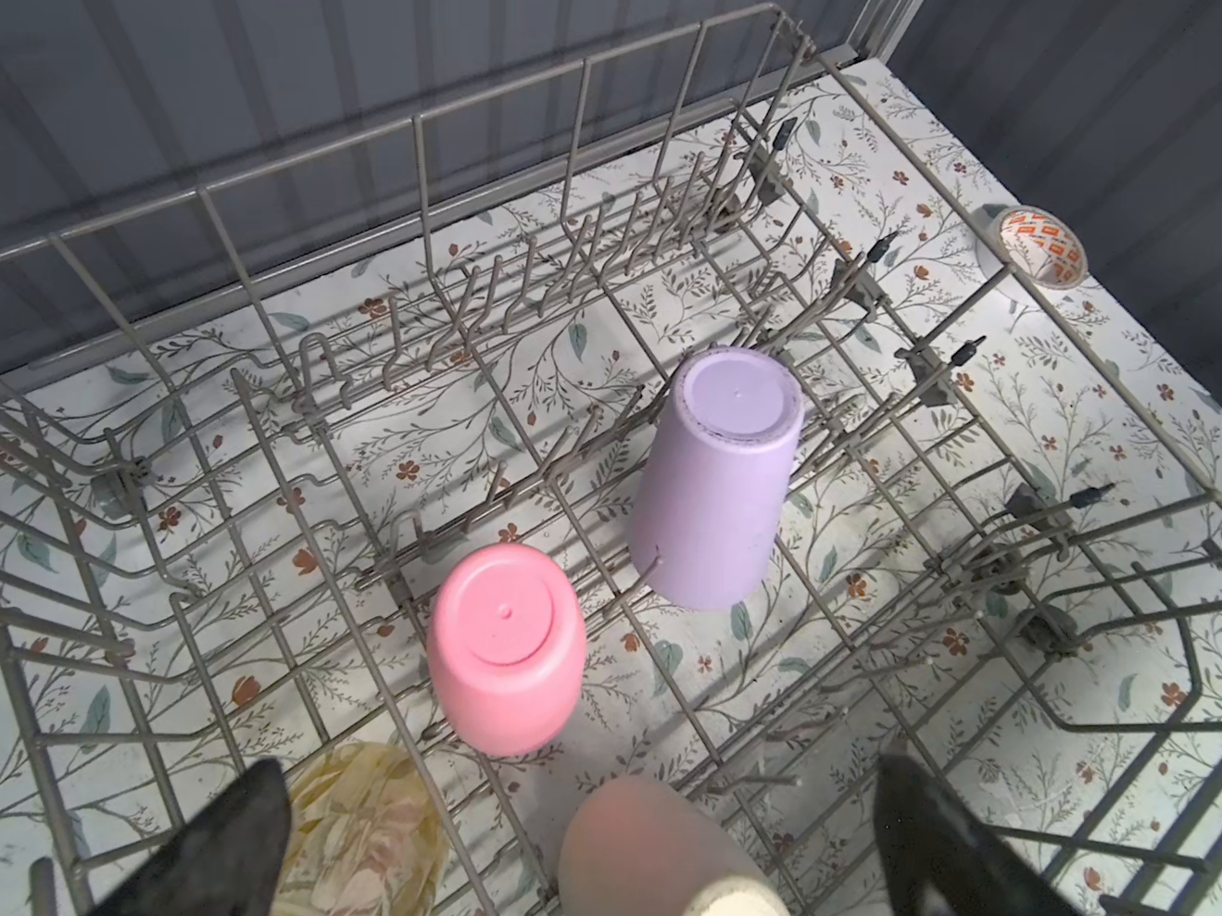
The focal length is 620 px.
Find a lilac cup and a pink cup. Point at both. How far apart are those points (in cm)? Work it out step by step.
Lilac cup: pixel (712, 492), depth ≈ 28.9 cm
Pink cup: pixel (509, 627), depth ≈ 25.1 cm
Gap in the image plane ≈ 10.2 cm
Depth gap = 28.9 - 25.1 = 3.8 cm
Distance = √(gap in the image plane² + depth gap²) = √(10.2² + 3.8²) = 10.9 cm
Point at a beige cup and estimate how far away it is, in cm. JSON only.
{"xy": [675, 912], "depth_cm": 22.1}
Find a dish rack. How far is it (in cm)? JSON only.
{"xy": [163, 611], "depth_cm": 36.6}
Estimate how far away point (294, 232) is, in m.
0.477
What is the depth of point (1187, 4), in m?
0.500
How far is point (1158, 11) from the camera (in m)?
0.516
